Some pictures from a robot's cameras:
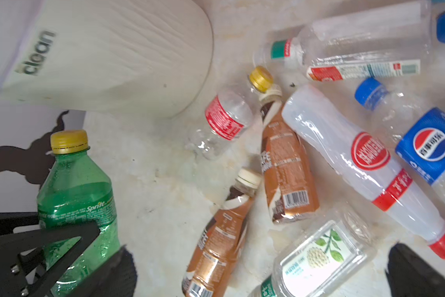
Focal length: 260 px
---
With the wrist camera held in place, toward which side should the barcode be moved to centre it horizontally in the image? left
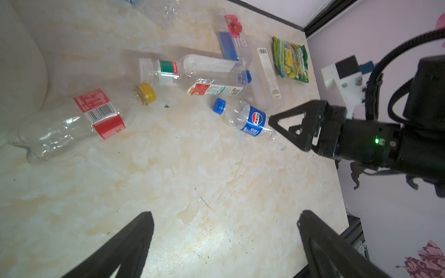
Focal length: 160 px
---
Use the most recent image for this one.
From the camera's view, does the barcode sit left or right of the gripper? left
